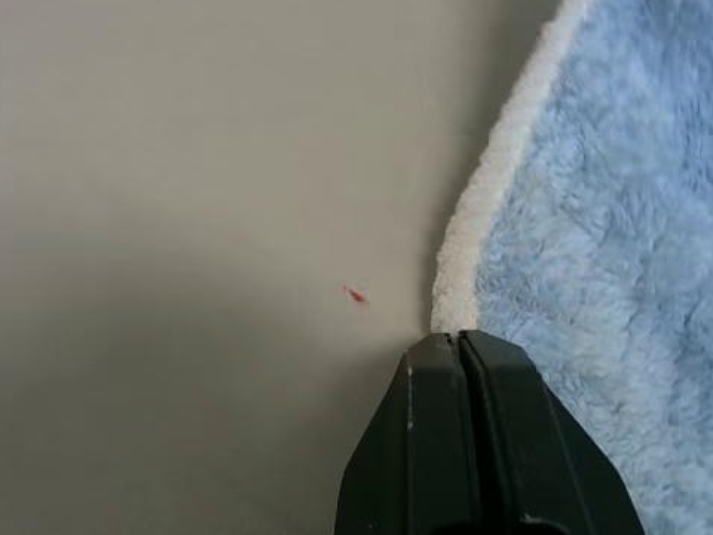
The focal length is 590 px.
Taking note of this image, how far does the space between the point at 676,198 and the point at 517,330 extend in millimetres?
38

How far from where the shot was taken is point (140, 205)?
0.099 meters

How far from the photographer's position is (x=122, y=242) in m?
0.097

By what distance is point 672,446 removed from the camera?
9.5cm

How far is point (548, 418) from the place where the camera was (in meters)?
0.067

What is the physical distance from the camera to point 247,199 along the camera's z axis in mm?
102

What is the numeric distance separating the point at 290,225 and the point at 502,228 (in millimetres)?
36

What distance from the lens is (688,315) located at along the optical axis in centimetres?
9.9

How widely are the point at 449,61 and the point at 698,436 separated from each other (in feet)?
0.266

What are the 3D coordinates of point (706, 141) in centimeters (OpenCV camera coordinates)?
(6.4, -2.3, 10.4)

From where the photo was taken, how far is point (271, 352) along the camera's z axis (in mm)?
97

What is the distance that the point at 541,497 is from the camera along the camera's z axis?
5.8cm

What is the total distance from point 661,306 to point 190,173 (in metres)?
0.084

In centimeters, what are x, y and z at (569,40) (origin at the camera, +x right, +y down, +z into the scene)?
(3.5, -3.8, 9.7)

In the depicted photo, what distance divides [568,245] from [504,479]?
50 mm

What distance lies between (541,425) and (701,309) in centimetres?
5.3

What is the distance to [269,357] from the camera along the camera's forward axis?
9.6 centimetres

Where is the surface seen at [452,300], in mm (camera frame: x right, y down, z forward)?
(16, 6, 95)
